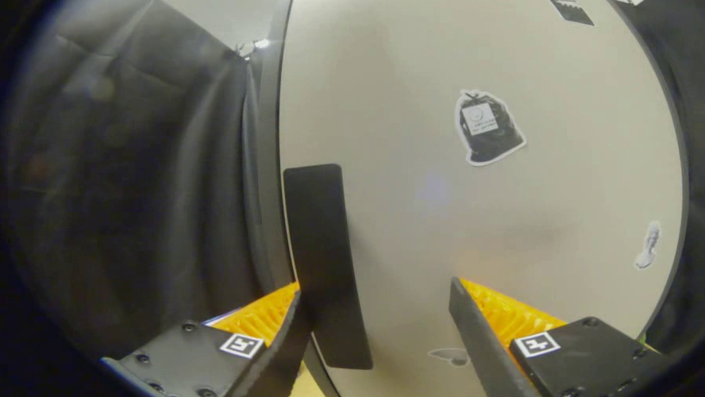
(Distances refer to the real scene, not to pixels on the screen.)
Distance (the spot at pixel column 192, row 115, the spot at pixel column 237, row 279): 57.9 cm
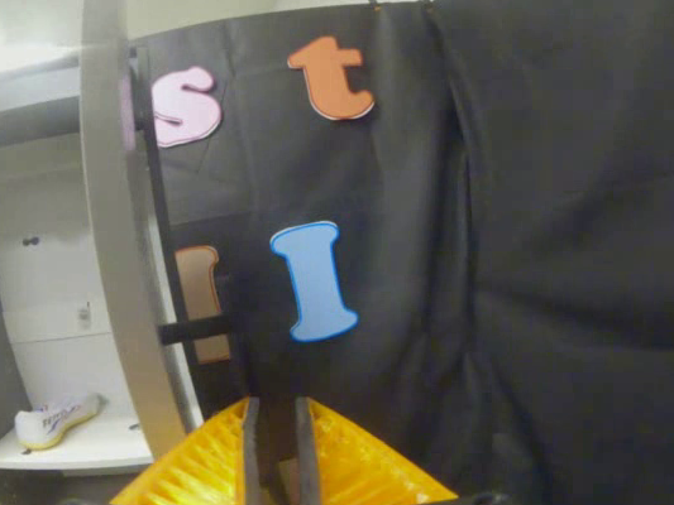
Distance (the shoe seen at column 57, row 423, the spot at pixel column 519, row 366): 89.0 cm
